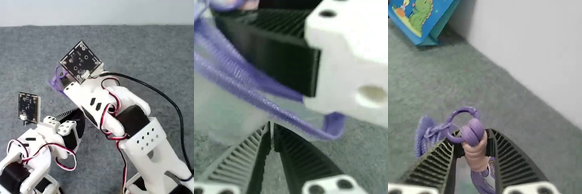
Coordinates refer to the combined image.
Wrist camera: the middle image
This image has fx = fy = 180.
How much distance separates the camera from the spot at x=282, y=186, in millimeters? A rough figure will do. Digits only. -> 268
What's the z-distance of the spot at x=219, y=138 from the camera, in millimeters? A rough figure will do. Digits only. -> 256
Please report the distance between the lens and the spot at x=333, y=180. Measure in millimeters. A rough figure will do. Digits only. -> 75
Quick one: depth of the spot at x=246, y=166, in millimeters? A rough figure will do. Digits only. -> 86
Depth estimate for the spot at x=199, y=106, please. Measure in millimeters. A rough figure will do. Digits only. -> 261
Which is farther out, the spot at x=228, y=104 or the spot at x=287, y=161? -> spot at x=228, y=104
